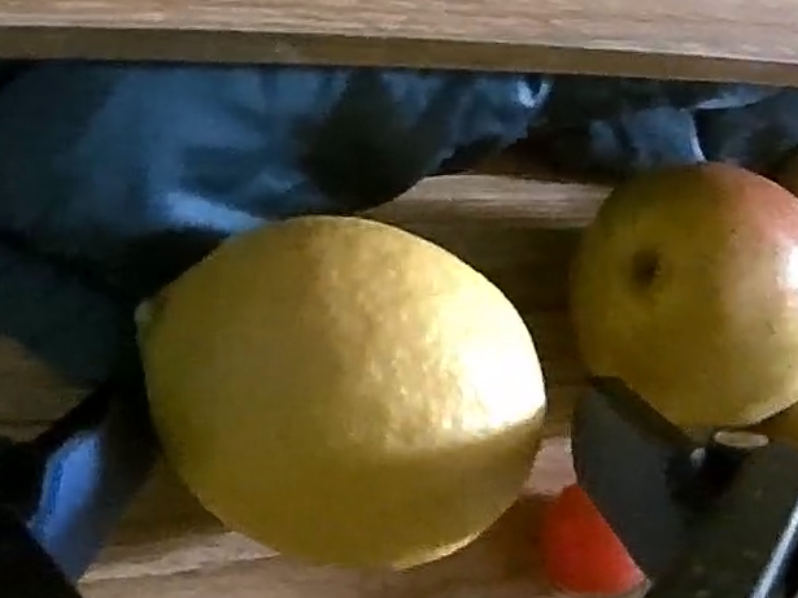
depth from camera for the lemon seen at [344, 389] -> Looks like 4.7in.
What is the depth value of the blue cloth seen at [48, 196]? -> The camera is 5.5in from the blue cloth seen at [48, 196].
How wide must the gripper open to fit around the lemon seen at [344, 389]? -> Around 2.2in, I'd say.
